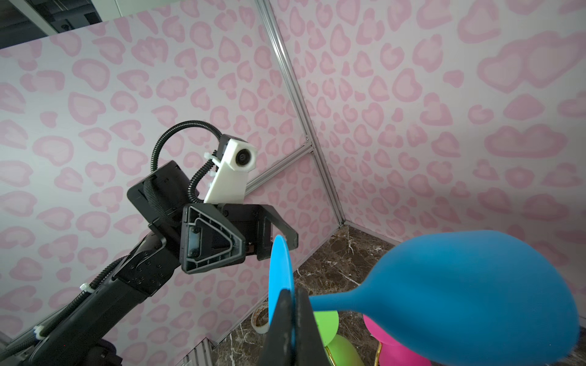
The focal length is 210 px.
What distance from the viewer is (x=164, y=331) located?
27.45 inches

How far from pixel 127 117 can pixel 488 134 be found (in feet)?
2.89

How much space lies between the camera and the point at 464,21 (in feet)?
1.20

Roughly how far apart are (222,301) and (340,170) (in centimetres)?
67.2

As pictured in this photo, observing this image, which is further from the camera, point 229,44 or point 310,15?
point 229,44

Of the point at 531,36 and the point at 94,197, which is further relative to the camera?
the point at 94,197

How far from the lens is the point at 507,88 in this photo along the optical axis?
1.190 feet

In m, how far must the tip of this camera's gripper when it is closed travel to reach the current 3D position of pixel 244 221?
0.18

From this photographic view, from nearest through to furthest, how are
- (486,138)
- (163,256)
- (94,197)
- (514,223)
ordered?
(163,256) → (486,138) → (514,223) → (94,197)

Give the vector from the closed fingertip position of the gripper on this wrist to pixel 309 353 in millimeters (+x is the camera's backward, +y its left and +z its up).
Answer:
(35, -6, 4)

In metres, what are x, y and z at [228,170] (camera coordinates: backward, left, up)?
(-0.243, 0.075, 0.014)

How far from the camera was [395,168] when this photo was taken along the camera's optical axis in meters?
0.63

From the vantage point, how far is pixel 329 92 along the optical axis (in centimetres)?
68.9

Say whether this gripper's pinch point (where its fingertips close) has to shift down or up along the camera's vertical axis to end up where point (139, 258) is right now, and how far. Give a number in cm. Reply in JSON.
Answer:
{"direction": "down", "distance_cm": 4.3}

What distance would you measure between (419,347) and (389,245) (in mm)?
727

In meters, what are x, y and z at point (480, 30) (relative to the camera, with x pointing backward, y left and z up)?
(-0.355, -0.329, 0.249)

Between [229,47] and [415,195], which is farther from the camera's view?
[229,47]

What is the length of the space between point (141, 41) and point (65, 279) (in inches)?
25.27

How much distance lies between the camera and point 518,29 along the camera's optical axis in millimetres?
323

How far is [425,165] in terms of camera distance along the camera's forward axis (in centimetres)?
55.2

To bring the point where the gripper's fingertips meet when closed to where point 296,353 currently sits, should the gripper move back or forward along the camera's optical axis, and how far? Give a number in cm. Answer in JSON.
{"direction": "back", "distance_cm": 3.1}

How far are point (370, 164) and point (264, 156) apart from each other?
1.270 feet

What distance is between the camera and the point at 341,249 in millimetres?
848

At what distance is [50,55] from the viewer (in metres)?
0.49

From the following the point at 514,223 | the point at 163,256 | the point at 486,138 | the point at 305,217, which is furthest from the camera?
the point at 305,217

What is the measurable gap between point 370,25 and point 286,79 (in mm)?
356

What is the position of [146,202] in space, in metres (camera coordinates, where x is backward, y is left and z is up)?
(-0.270, 0.190, -0.022)
